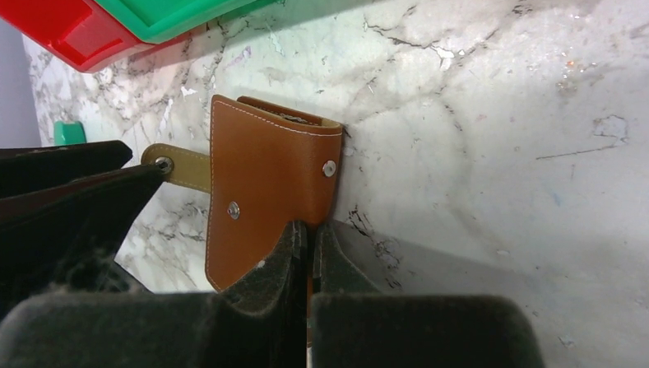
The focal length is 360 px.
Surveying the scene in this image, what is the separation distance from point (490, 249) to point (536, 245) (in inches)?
0.52

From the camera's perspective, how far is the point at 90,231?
0.167 meters

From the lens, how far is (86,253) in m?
0.168

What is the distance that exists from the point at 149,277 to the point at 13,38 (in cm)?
48.8

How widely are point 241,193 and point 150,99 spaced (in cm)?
14.3

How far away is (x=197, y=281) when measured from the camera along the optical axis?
0.840 feet

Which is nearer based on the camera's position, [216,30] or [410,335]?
[410,335]

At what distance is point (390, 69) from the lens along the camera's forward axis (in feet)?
0.405

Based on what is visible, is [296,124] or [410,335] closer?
[410,335]

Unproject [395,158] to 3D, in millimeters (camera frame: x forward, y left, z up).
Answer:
(128, -25, 9)

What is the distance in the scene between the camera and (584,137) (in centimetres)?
8.9

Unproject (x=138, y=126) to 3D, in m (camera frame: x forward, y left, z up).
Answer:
(0.281, 0.147, 0.045)

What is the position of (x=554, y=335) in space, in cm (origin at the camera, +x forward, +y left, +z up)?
(10.1, -6.6, -4.4)

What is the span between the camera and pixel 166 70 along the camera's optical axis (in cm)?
23.5

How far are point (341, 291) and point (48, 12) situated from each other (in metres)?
0.279

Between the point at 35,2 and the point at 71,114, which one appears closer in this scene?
the point at 35,2

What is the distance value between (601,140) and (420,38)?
5.9 centimetres

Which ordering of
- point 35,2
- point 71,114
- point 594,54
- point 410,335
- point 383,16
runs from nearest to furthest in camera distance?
point 410,335 < point 594,54 < point 383,16 < point 35,2 < point 71,114

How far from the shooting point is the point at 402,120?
123 mm

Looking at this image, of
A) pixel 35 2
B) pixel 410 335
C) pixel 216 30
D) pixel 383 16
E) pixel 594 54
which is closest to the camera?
pixel 410 335

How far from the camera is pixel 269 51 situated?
0.537 ft

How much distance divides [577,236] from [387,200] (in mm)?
60

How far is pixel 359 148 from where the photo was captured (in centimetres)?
13.8
